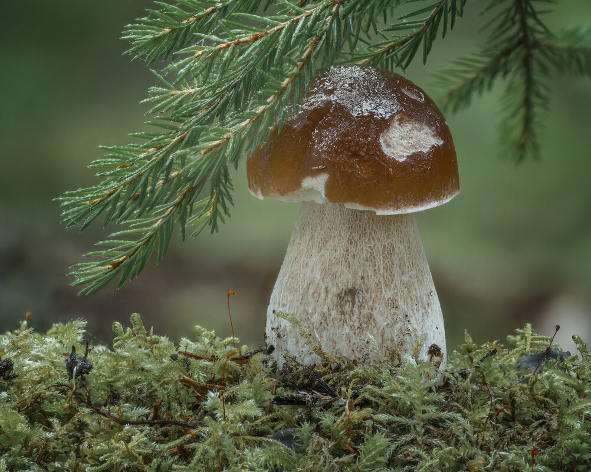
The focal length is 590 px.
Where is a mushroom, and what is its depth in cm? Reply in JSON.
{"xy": [357, 214], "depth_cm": 24.2}
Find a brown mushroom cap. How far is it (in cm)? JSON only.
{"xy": [360, 147], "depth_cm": 20.9}
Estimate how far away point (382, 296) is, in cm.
23.6
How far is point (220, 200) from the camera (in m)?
0.237
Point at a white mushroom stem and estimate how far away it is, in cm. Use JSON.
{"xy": [354, 286], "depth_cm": 23.6}
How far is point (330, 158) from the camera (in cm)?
20.9
